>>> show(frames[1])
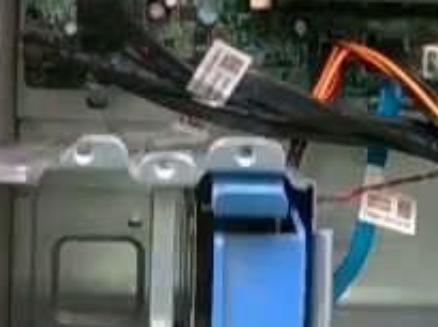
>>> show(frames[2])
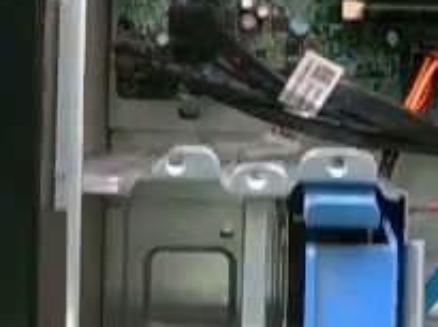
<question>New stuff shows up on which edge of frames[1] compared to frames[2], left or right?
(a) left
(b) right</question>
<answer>(b)</answer>
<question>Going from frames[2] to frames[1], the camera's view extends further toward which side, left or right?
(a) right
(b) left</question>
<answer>(a)</answer>
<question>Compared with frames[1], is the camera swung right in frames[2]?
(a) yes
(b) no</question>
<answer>(b)</answer>
